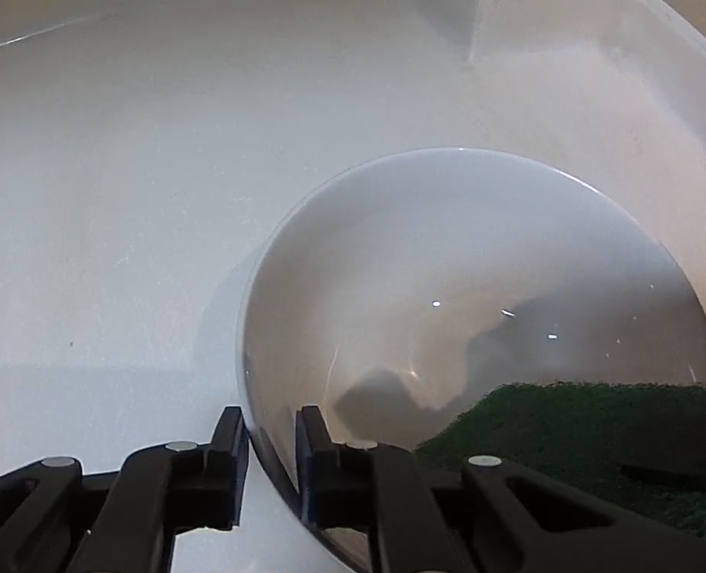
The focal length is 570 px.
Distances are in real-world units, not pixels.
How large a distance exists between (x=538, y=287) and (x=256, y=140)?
0.175 meters

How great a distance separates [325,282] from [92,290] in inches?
4.93

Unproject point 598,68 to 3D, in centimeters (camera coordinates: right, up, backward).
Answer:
(18.5, 15.8, -37.0)

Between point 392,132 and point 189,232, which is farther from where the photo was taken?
point 392,132

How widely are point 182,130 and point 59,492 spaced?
264mm

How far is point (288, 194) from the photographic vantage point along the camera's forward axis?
28.2 cm

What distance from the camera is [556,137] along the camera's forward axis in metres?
0.322

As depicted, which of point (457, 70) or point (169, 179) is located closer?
point (169, 179)

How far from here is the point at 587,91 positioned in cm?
35.3

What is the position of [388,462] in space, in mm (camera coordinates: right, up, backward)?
(7, -31, -98)

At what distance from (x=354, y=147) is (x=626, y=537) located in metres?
0.263

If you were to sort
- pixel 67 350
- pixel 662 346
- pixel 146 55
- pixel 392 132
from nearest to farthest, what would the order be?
pixel 662 346 < pixel 67 350 < pixel 392 132 < pixel 146 55

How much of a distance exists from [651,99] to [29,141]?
0.422 meters

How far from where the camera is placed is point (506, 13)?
33.8 centimetres

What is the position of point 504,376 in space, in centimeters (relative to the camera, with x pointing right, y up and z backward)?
(5.9, -3.4, -21.1)

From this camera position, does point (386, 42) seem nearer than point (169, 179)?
No

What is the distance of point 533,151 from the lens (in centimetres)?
31.3

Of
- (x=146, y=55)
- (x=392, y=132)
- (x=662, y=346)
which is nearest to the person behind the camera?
(x=662, y=346)

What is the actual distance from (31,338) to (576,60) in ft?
1.285

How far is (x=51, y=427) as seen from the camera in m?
0.205

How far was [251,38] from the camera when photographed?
35.9 centimetres

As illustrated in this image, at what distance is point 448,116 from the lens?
32.5cm

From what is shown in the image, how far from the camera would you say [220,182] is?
0.284m
